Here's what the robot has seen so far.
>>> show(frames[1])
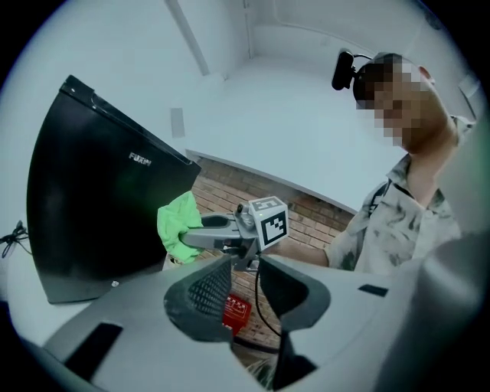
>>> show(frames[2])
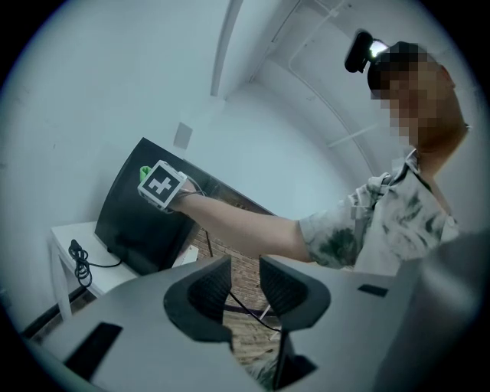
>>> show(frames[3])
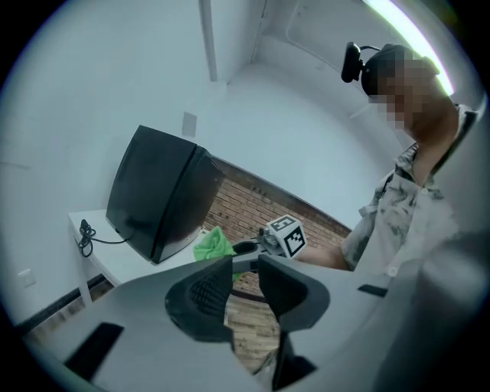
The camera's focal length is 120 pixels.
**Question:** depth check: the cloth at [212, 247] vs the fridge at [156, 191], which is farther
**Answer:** I'd go with the fridge.

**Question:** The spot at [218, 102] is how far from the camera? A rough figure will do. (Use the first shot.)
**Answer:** It's about 84 centimetres away.

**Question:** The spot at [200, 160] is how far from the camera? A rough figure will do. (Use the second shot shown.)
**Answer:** Roughly 109 centimetres.

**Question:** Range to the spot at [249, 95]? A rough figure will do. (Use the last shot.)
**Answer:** About 112 centimetres from the camera.

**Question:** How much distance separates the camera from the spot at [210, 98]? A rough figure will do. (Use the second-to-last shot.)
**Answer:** About 97 centimetres from the camera.

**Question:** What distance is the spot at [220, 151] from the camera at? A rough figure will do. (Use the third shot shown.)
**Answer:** Approximately 109 centimetres.

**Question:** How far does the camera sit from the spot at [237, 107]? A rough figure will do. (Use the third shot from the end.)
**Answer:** It's about 80 centimetres away.

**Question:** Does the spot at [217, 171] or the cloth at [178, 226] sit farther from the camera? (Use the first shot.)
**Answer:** The farther one is the spot at [217, 171].

